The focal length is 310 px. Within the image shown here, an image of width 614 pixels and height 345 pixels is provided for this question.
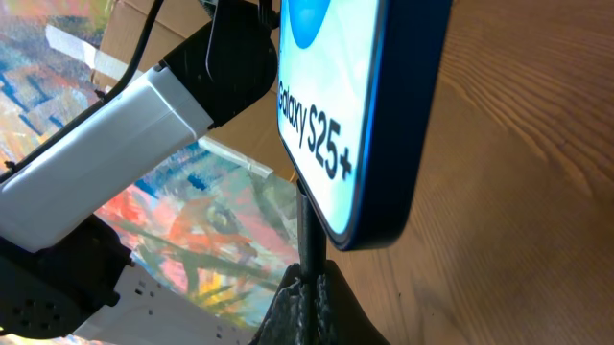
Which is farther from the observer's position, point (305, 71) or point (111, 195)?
point (111, 195)

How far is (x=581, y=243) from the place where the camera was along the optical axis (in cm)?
28.7

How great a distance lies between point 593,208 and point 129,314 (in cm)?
44.7

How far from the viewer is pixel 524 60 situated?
1.438 feet

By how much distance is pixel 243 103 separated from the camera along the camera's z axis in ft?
0.698

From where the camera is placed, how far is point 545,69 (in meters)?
0.403

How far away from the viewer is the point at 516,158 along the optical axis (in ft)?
1.249

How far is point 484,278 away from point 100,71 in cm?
84.1

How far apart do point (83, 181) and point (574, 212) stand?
43.4 centimetres

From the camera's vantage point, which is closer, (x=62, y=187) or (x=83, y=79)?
(x=62, y=187)

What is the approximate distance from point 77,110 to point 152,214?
0.362 m

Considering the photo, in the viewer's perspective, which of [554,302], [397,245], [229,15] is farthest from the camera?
[397,245]

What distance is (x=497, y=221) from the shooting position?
0.366 meters

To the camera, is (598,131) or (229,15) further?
(598,131)

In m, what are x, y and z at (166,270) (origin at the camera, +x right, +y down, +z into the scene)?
(-0.501, 0.363, 1.127)

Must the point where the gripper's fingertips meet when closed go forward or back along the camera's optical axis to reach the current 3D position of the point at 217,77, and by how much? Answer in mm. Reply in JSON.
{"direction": "forward", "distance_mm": 102}

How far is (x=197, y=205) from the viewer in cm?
96.3

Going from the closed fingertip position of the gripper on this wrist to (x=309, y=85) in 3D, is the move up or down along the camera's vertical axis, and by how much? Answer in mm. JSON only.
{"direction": "up", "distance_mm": 52}

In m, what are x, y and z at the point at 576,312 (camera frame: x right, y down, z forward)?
(0.237, 0.124, 0.269)

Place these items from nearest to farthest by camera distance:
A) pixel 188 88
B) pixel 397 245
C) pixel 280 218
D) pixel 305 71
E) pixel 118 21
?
pixel 305 71, pixel 188 88, pixel 397 245, pixel 118 21, pixel 280 218

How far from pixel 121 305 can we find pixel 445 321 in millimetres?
348

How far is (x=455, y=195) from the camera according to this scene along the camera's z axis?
43.5cm

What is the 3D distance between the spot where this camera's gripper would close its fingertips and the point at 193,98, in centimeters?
16.3

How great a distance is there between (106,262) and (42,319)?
59mm

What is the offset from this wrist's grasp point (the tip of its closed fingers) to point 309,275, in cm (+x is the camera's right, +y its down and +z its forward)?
(0.2, -0.8, -1.4)

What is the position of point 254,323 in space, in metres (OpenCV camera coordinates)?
(-0.211, 0.651, 1.323)

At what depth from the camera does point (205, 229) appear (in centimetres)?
101.9
